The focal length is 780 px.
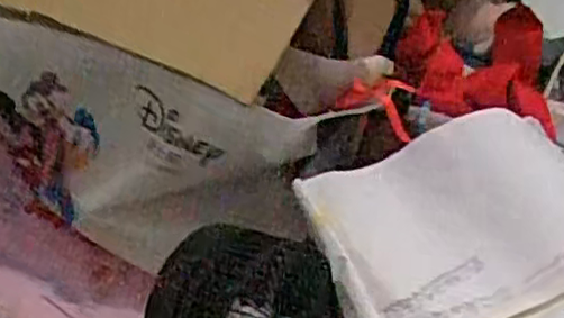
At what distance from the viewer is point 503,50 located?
3.535 feet

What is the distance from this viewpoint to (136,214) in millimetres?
784

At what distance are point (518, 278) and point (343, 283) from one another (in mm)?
155

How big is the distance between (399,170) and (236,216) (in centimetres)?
16.7

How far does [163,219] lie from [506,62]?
1.856 feet

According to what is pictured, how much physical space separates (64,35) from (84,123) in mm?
102

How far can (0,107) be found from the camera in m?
0.826

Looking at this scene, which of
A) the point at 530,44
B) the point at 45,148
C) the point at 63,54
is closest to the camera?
the point at 63,54

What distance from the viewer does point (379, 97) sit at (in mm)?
804

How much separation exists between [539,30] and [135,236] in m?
0.647

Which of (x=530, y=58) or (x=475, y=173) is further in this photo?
(x=530, y=58)

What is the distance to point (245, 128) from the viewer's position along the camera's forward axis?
72.2 centimetres

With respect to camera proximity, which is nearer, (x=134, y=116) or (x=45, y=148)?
(x=134, y=116)

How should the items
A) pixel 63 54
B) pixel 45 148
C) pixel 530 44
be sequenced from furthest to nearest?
1. pixel 530 44
2. pixel 45 148
3. pixel 63 54

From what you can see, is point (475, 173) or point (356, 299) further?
point (475, 173)

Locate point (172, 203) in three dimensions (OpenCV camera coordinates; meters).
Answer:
(-0.108, 0.044, 0.772)

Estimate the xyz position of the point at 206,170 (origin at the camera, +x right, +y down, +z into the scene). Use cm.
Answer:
(-7.2, 1.1, 75.0)

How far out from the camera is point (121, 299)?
83.9cm

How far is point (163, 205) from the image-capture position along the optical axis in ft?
2.538

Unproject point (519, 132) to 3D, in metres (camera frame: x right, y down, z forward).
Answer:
(0.246, -0.028, 0.795)

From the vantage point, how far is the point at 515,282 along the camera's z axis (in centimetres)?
67.6

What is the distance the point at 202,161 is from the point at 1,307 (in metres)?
0.282

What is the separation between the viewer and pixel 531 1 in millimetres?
1398
